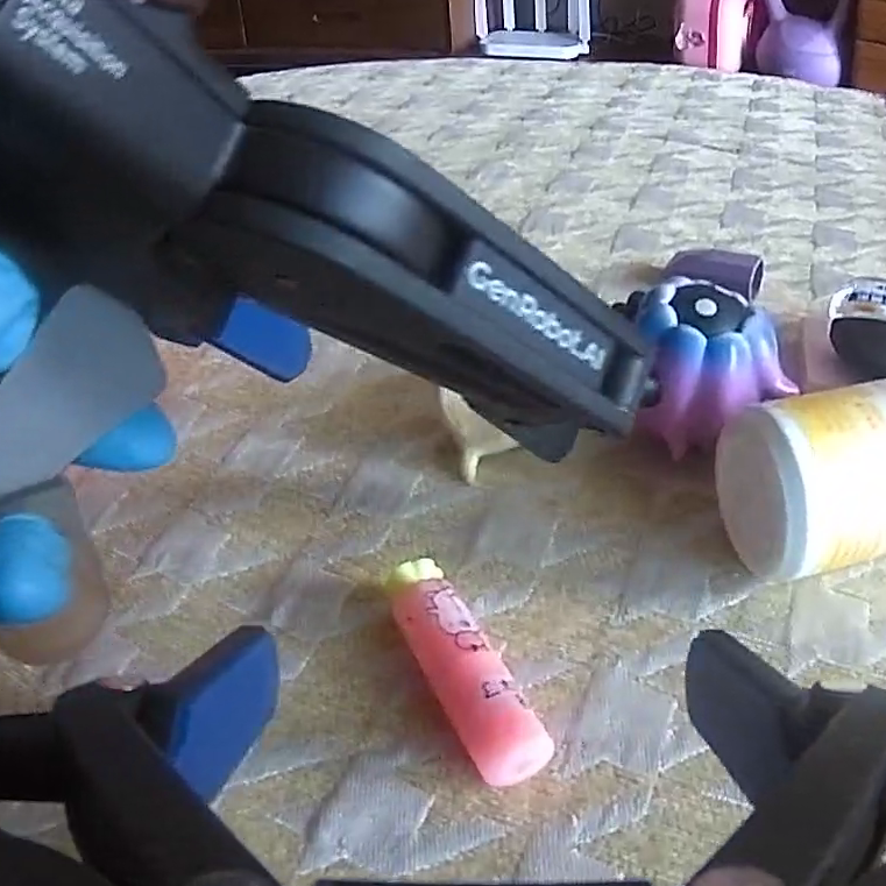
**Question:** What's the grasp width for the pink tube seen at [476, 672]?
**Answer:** Around 1.8cm

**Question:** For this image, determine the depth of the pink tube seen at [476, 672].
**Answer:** Around 18.3cm

